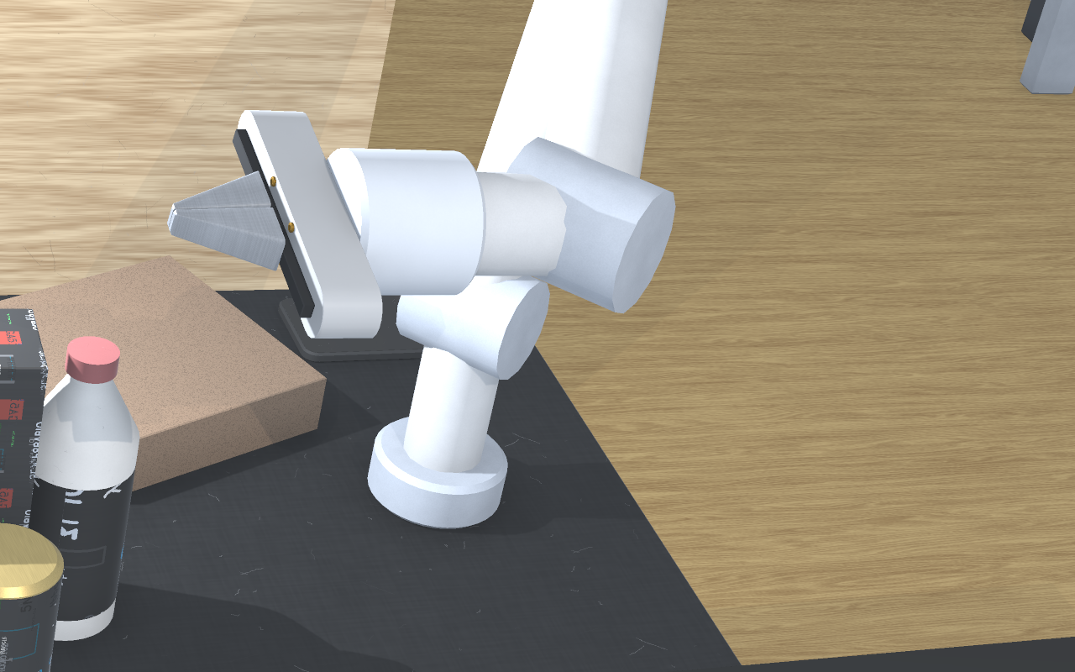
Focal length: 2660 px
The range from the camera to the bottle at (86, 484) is 1.53 m.
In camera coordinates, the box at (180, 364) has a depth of 1.79 m.
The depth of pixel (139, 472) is 1.72 m.
